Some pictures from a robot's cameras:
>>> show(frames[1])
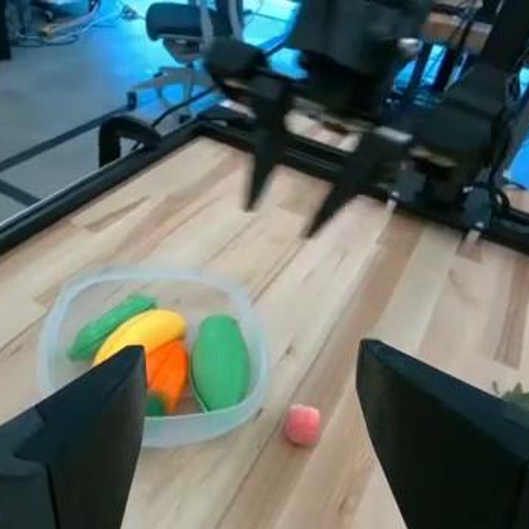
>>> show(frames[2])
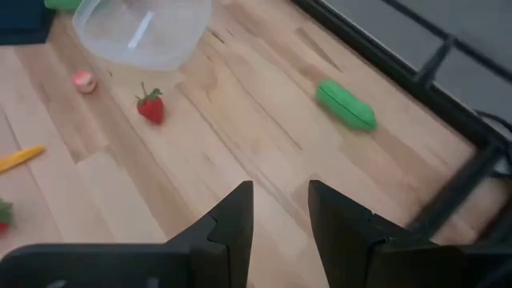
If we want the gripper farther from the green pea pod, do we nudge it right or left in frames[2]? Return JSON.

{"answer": "left"}

